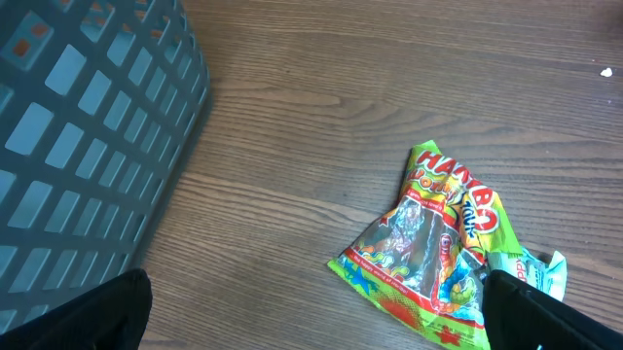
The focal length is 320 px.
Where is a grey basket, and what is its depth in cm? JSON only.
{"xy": [104, 78], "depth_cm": 19.7}
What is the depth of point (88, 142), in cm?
19.9
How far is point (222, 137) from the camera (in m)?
0.361
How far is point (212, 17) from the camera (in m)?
0.418
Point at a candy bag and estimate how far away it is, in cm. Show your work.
Position in the image: (412, 263)
Opposite edges: (398, 318), (492, 192)
Apparent size = sqrt((492 - 398)^2 + (318 - 192)^2) = 157 px
Actual size: about 13.4 cm
Distance = focal length * actual size / apparent size = 320 * 13.4 / 157 = 27.3 cm
